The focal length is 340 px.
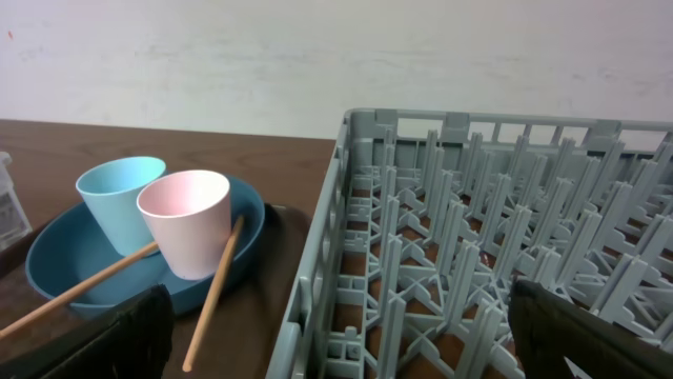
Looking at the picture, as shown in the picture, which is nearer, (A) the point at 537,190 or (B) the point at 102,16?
(A) the point at 537,190

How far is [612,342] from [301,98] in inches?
22.69

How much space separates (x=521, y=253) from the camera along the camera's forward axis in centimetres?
32.8

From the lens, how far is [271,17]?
1.768 ft

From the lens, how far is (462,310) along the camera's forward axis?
0.856 feet

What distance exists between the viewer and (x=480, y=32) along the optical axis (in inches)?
20.05

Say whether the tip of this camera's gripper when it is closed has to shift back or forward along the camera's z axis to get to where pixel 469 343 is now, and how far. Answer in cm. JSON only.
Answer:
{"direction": "forward", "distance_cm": 12.7}

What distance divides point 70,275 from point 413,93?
1.677ft

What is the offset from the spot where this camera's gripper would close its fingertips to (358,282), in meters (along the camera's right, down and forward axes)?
(0.022, 0.050, 0.213)

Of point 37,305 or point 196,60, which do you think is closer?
point 37,305

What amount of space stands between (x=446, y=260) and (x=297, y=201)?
21.0 centimetres

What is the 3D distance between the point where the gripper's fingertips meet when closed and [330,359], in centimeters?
17.3

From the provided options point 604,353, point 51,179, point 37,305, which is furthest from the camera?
point 51,179

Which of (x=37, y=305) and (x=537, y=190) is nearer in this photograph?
(x=37, y=305)

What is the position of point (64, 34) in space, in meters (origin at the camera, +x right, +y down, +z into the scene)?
(-0.475, -0.272, 0.598)

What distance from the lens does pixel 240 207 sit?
37.6 centimetres

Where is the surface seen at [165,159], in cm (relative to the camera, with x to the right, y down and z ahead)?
(-27.3, -4.6, 55.4)

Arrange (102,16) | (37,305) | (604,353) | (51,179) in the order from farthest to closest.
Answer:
1. (102,16)
2. (51,179)
3. (37,305)
4. (604,353)

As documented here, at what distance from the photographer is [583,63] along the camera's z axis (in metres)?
0.512

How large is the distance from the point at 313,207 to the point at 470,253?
23.5cm

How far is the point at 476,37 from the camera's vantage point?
0.513 m

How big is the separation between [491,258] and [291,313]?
0.257m

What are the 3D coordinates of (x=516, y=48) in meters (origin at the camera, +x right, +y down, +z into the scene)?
(0.279, -0.211, 0.514)

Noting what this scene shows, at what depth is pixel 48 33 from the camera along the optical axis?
1.974 feet

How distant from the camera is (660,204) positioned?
0.418m

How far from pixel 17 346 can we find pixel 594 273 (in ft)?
1.633

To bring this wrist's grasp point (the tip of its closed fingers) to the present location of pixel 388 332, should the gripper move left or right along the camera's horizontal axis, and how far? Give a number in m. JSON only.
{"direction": "right", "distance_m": 0.034}
